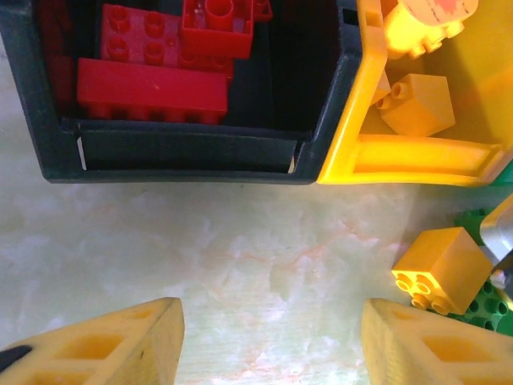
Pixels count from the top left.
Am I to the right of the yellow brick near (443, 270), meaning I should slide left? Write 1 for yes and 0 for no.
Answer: 0
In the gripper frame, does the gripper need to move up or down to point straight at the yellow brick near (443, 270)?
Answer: Down.
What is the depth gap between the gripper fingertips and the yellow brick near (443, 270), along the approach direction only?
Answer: 7 cm.
